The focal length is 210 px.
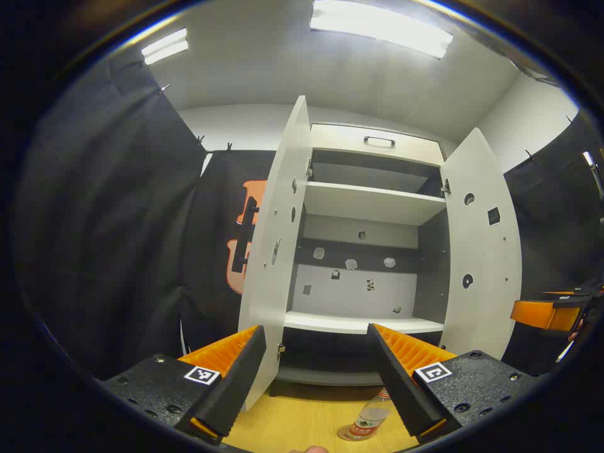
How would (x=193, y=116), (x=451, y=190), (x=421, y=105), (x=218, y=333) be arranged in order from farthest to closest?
(x=193, y=116) → (x=421, y=105) → (x=218, y=333) → (x=451, y=190)

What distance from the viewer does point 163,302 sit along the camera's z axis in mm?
725

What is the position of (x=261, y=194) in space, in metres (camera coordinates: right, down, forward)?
(-0.229, -0.202, 1.103)

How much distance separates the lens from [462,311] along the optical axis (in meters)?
0.345

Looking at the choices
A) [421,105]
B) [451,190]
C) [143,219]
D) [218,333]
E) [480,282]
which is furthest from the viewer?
[421,105]

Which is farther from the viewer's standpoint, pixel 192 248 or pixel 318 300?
pixel 192 248

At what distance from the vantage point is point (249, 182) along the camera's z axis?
114.9 cm

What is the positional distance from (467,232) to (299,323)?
20.76 inches

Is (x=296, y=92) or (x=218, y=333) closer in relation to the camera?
(x=218, y=333)

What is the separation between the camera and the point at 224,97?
78.28 inches

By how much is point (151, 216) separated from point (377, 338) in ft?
3.159

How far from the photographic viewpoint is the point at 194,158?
1072mm

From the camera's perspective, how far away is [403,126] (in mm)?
1949

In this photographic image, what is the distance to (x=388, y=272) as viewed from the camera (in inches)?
28.36

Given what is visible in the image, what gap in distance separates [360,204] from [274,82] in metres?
2.175

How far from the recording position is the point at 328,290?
72.6 cm

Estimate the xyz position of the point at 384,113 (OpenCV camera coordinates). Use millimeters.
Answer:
(972, -1570, 1933)

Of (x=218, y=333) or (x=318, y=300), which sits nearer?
(x=318, y=300)

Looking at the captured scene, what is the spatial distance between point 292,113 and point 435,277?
69.0 centimetres

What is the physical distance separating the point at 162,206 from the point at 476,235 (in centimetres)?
120.6

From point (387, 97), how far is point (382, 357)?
253.3cm

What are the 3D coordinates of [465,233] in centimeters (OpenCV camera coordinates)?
(43.8, 2.0, 40.9)

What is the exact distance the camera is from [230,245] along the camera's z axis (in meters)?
1.010
